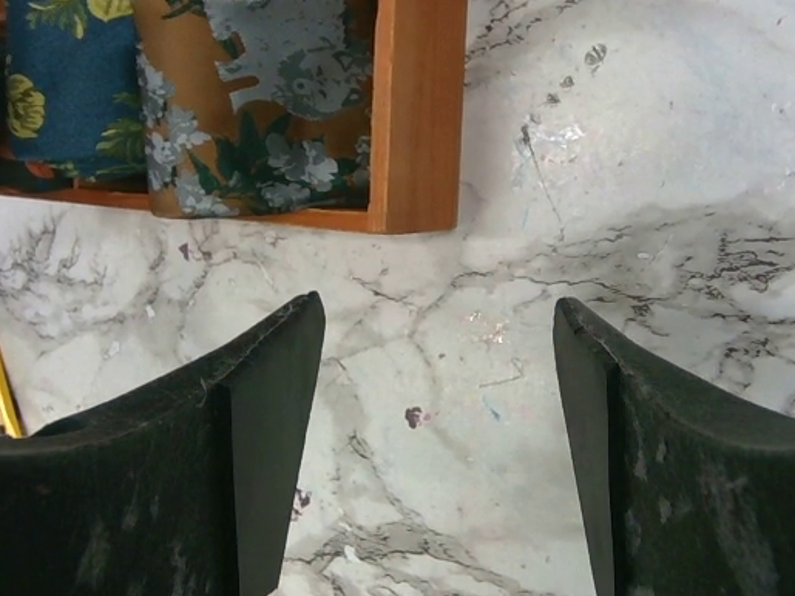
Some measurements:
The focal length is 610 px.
Should an alarm that triggers when the yellow marker at pixel (2, 397) is right of the gripper in the camera view stay silent? Yes.
If this image were rotated 180 degrees, which side of the gripper would the yellow marker at pixel (2, 397) be on, right or left? Right.
